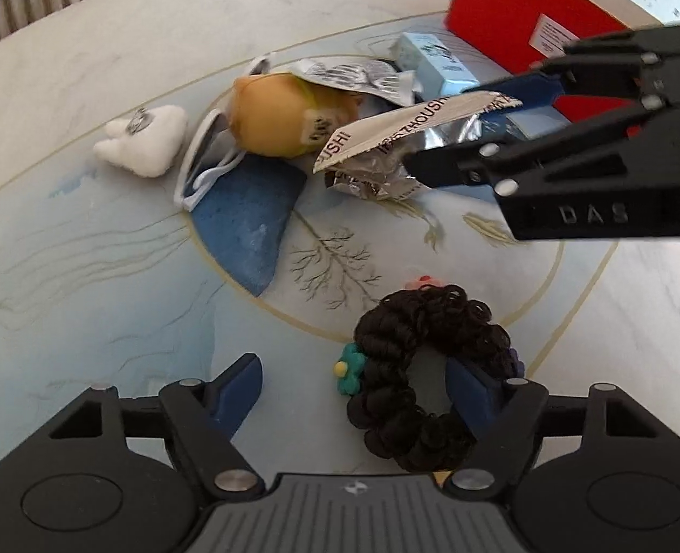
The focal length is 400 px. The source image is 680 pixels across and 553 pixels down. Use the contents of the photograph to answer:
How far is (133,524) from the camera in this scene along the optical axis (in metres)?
0.045

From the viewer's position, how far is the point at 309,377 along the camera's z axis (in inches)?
6.52

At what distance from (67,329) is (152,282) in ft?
0.165

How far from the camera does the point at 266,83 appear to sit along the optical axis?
0.184 m

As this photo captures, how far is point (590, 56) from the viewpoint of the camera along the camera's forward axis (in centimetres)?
13.3

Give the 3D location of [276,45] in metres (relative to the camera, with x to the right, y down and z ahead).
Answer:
(-0.054, -0.190, 0.293)

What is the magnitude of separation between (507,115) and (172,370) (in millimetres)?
289

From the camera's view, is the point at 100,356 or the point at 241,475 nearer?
the point at 241,475

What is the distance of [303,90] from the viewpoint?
0.186 meters

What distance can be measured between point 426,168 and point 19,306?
21.0cm

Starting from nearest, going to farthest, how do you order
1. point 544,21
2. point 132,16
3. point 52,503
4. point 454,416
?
point 52,503 < point 454,416 < point 544,21 < point 132,16

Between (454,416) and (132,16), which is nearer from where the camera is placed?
(454,416)

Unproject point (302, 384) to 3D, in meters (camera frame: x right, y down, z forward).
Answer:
(-0.016, 0.045, 0.163)

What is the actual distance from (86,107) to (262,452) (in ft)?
0.863

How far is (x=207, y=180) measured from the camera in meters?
0.198

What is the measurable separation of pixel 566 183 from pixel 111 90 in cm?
30.3

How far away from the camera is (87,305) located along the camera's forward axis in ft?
0.547

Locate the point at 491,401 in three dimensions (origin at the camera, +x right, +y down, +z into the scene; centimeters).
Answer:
(4.2, 3.5, 10.4)

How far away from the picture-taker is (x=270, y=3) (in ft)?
1.107

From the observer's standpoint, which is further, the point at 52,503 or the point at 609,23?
the point at 609,23

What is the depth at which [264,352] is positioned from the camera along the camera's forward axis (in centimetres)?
16.8

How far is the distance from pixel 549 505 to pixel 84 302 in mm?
197

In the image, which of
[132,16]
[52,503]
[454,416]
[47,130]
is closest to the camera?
[52,503]
